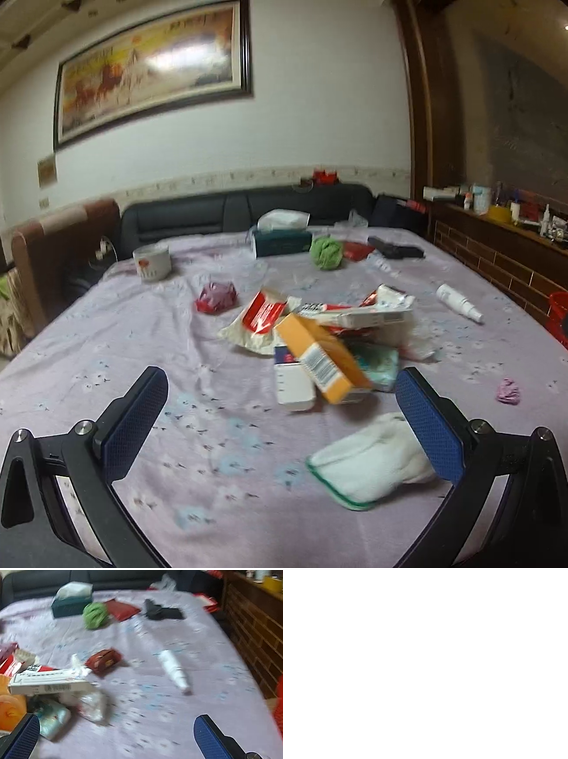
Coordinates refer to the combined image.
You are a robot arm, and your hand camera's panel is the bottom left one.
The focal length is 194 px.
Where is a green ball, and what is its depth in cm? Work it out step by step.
Position in the image: (95, 614)
Edge pixels: (82, 619), (109, 611)
Size in the image = sqrt((109 - 82)^2 + (619 - 611)^2) = 28 px
Physical size: about 7.5 cm
Depth = focal length * physical size / size in the image = 194 * 7.5 / 28 = 52.0 cm
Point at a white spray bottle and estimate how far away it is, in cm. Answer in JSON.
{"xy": [174, 668], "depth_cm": 32.5}
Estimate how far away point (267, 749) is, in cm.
18.8
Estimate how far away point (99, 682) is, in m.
0.346
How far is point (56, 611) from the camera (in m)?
0.611
